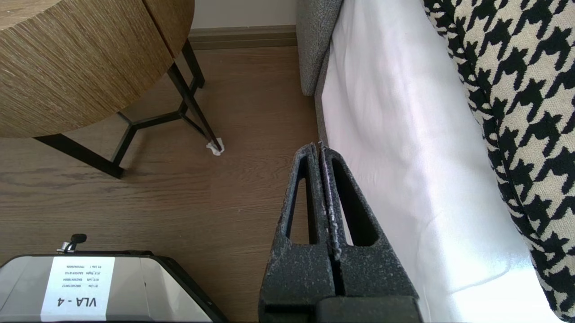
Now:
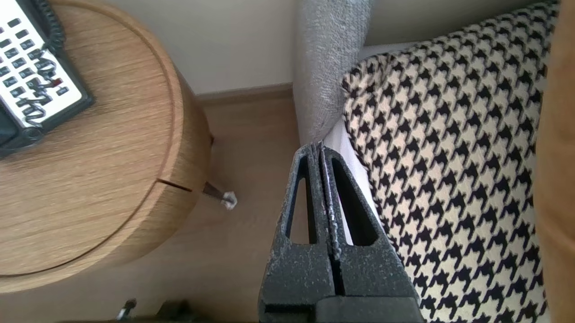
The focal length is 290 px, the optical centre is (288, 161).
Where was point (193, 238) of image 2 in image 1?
[169, 186]
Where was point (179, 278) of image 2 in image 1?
[147, 230]
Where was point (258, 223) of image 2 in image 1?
[247, 173]
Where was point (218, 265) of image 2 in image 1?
[195, 218]
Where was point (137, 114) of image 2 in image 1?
out of view
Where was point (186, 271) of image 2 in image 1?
[157, 222]
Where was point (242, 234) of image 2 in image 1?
[227, 185]
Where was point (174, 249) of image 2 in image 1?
[145, 197]
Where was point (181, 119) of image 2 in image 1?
out of view
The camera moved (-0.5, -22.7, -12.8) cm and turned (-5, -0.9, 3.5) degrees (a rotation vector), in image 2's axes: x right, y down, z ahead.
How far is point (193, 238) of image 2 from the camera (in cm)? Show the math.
In image 1: (169, 186)
Lens distortion: small
With the camera's turn undone = (169, 186) rotated by (5, 0.9, -3.5) degrees = (176, 168)
Shift in y = 168 − 238 = -70 px
Pixels from centre = 168 − 161 = 7 px
Depth = (focal length × move down − pixels from centre × move ahead) ÷ shift = (290 × (-22.7) − 7 × (-12.8)) ÷ (-70) = (-6583 − (-89.6)) ÷ (-70) = -6493.4 ÷ (-70) = 92.8 cm
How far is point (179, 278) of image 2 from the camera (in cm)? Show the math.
In image 1: (147, 230)
Lens distortion: small
With the camera's turn undone = (147, 230) rotated by (5, 0.9, -3.5) degrees = (159, 211)
Shift in y = 211 − 278 = -67 px
Pixels from centre = 211 − 161 = 50 px
Depth = (focal length × move down − pixels from centre × move ahead) ÷ shift = (290 × (-22.7) − 50 × (-12.8)) ÷ (-67) = (-6583 − (-640)) ÷ (-67) = -5943 ÷ (-67) = 88.7 cm
